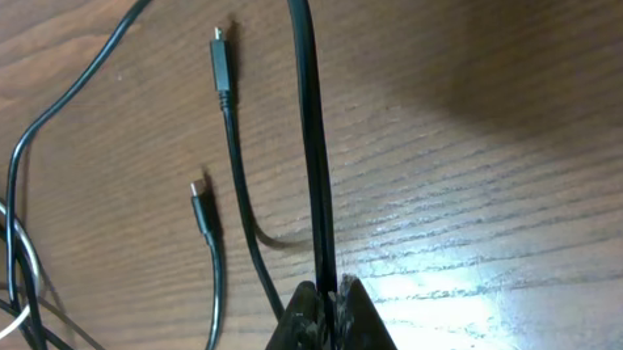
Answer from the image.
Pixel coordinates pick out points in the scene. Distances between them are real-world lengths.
distance the spot at (193, 88) and the spot at (41, 237)
Use a full sentence.
=> A string stretched from the spot at (193, 88) to the spot at (41, 237) would measure 148 mm.
distance the spot at (245, 232) and the spot at (603, 140)
Use a full sentence.
=> A string stretched from the spot at (245, 232) to the spot at (603, 140) would measure 148 mm.
distance the spot at (506, 112) and the spot at (526, 224)
Use a full sentence.
=> A string stretched from the spot at (506, 112) to the spot at (526, 224) would measure 42 mm.
Which of these is closer to the viewer: the spot at (245, 232) or the spot at (603, 140)? Use a full sentence.
=> Of the spot at (245, 232) and the spot at (603, 140), the camera is closer to the spot at (603, 140).
The spot at (193, 88) or the spot at (41, 237), which one's closer? Use a full sentence.
=> Measured from the camera, the closer of the spot at (41, 237) and the spot at (193, 88) is the spot at (193, 88).
I'd like the distance from the camera to the spot at (526, 224). Use a full sentence.
=> The estimated depth of the spot at (526, 224) from the camera is 154 mm.
How far away does the spot at (506, 112) sit from the point where this was shot? Use a full sentence.
=> The range from the camera to the spot at (506, 112) is 152 mm.
What's the camera's distance to the spot at (147, 194)? Use a full sentence.
=> From the look of it, the spot at (147, 194) is 226 mm from the camera.
